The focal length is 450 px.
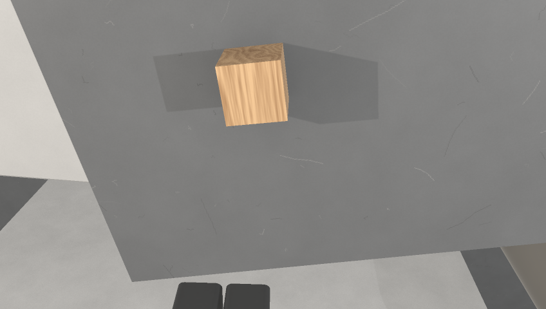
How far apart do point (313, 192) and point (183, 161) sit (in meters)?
0.081

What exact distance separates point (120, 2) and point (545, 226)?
277 millimetres

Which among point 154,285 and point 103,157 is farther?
point 154,285

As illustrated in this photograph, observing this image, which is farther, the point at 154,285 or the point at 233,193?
the point at 154,285

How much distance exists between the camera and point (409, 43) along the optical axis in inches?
8.91

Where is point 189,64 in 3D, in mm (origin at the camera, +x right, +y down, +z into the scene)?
(-44, -48, 237)

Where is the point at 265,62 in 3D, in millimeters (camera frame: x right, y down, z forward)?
(-3, -42, 204)

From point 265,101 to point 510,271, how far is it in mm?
1106

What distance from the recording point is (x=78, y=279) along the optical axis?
575 mm

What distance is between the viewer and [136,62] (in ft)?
0.782

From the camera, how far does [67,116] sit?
0.256 meters

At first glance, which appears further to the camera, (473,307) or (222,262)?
(473,307)

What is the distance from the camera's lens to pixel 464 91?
23.7 centimetres

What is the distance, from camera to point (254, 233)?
0.950 ft

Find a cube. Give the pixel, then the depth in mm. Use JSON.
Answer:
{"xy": [253, 84], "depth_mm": 209}

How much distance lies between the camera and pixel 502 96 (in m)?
0.237

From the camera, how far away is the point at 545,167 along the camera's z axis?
25.6 cm

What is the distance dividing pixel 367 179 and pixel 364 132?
0.031m
